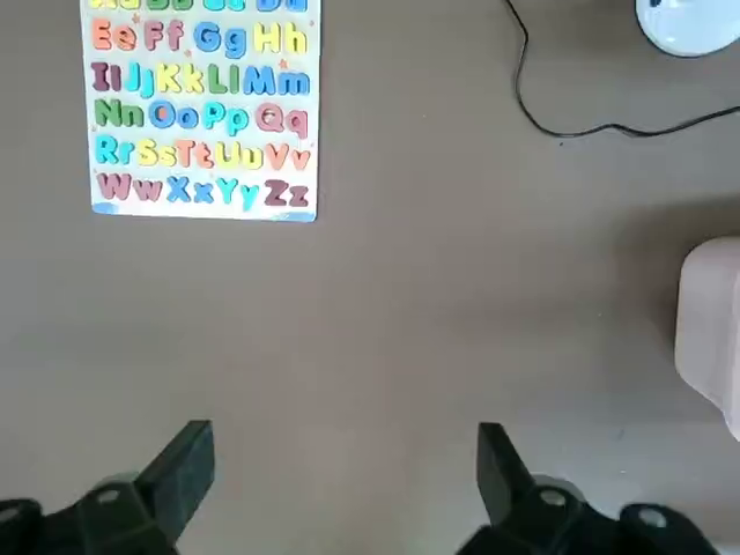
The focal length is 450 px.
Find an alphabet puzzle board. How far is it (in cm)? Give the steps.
Pixel: (201, 87)
Endpoints: (87, 111), (318, 111)
Size in the image = 318 − 87 = 231 px
Physical size ≈ 29.9 cm
Distance from the camera = focal length × physical size ÷ size in the image = 450 × 29.9 ÷ 231 = 58.2 cm
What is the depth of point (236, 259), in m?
0.594
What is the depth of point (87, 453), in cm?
65.7
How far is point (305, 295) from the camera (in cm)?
59.7
